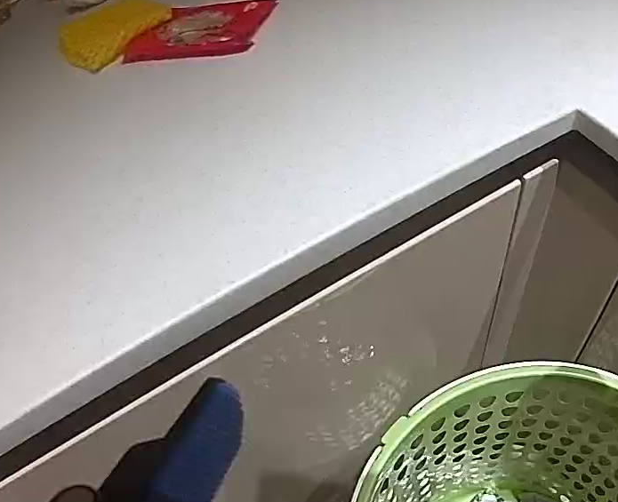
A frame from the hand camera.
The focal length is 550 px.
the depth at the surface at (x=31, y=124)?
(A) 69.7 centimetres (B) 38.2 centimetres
(B)
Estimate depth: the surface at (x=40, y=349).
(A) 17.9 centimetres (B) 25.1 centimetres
(B)
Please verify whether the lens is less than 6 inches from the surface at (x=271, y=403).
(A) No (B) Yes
(A)
